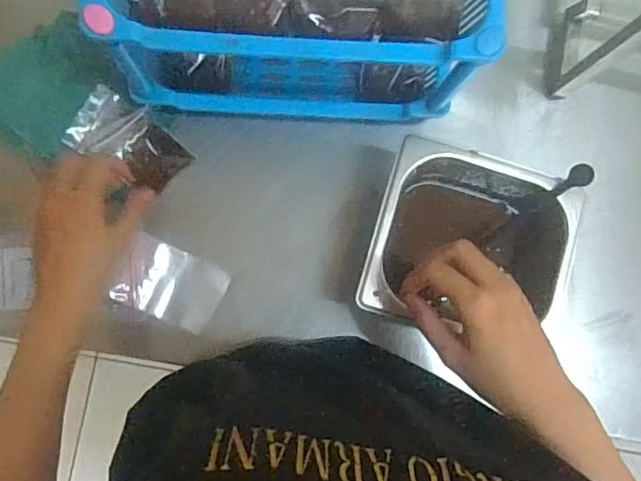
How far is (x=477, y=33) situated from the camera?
0.431 m

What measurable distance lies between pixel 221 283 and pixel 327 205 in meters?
0.135

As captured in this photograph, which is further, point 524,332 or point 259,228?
point 259,228

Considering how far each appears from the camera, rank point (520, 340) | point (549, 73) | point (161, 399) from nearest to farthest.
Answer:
1. point (520, 340)
2. point (161, 399)
3. point (549, 73)

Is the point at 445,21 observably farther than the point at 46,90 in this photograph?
No

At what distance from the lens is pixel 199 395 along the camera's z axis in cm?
50.0

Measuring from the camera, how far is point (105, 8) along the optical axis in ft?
1.311

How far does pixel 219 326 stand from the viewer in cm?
57.1

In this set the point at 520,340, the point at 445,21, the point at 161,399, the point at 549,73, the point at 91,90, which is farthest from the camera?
the point at 549,73

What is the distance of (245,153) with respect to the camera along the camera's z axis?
592 millimetres

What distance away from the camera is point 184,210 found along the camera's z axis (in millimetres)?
581

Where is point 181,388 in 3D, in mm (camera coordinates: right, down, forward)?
(-122, 130, 502)

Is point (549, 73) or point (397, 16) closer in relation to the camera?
point (397, 16)

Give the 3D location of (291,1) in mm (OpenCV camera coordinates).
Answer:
(-22, -186, 442)

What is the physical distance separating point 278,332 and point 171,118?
0.793ft

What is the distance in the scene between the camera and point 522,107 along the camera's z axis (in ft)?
2.073

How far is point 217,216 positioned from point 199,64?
5.97 inches

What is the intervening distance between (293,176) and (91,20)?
250 mm

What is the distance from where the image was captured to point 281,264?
586 mm

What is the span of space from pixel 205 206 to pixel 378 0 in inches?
10.47

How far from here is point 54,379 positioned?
0.429 metres

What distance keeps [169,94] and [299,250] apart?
0.203 meters

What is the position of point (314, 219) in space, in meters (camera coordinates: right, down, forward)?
(-0.006, -0.022, 0.588)
